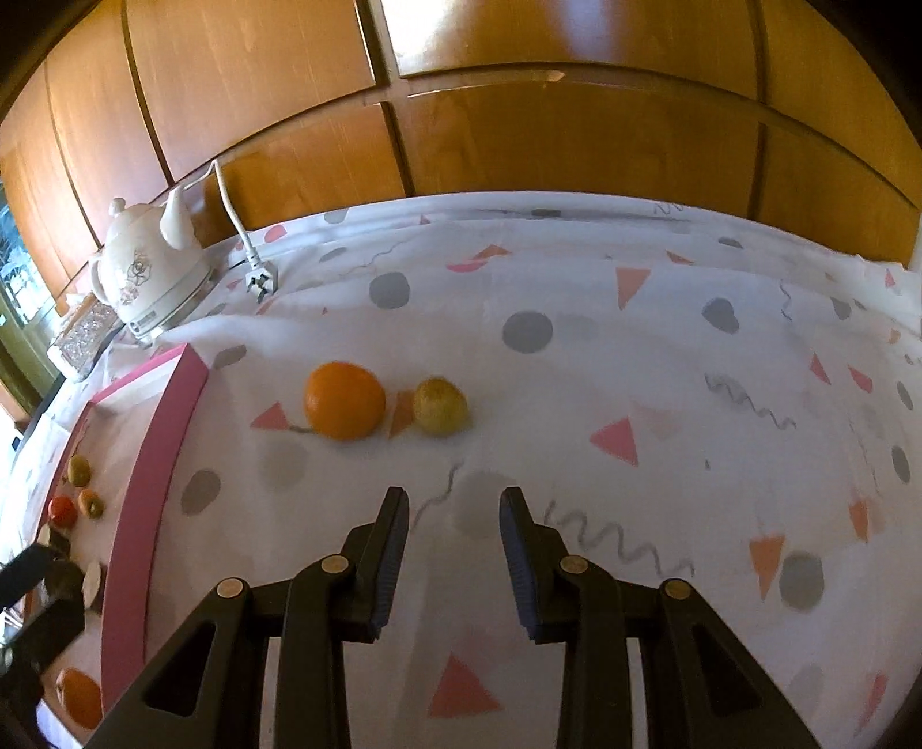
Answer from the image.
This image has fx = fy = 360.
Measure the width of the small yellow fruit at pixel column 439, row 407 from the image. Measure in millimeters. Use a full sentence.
The small yellow fruit at pixel column 439, row 407 measures 24 millimeters across.
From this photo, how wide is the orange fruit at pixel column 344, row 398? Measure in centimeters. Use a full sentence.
For the orange fruit at pixel column 344, row 398, the width is 3.9 centimeters.
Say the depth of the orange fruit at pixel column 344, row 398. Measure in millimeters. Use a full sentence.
From the lens, the orange fruit at pixel column 344, row 398 is about 154 millimeters away.
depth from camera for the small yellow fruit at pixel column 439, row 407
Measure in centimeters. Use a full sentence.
In camera coordinates, the small yellow fruit at pixel column 439, row 407 has a depth of 15.4 centimeters.
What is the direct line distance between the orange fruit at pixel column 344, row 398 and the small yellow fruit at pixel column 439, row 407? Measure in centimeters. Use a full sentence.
The 3D distance between the orange fruit at pixel column 344, row 398 and the small yellow fruit at pixel column 439, row 407 comes to 4.3 centimeters.
